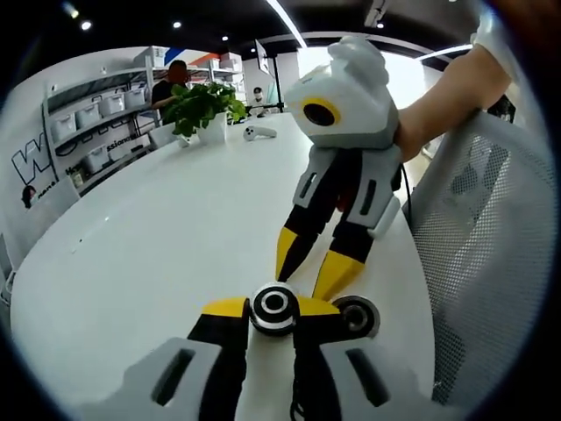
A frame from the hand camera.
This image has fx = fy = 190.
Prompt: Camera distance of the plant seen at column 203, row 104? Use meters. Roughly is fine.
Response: Roughly 0.59 m.

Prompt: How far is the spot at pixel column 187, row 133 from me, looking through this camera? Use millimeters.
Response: 648 mm, roughly.

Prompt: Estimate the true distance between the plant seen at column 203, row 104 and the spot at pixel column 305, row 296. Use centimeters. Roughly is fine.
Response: Just about 73 cm.

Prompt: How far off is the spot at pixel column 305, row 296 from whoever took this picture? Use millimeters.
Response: I'd say 147 mm.

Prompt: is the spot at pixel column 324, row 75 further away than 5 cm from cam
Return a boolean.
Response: True

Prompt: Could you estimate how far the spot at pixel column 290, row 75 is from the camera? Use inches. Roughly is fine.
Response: It's 173 in away.

